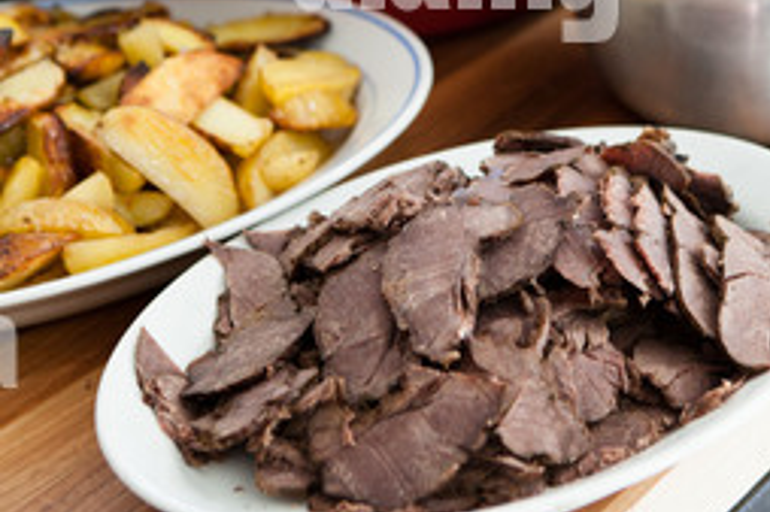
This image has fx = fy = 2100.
point 122,137 camera distance: 106.0 centimeters
the roasted potato wedge located at 174,162 camera distance: 106.6 centimeters
the sliced roast meat located at 477,331 camera distance: 91.7 centimeters
point 671,498 camera distance: 94.9 centimeters
point 31,407 camera distance: 100.6 centimeters
point 680,377 camera distance: 91.7 centimeters
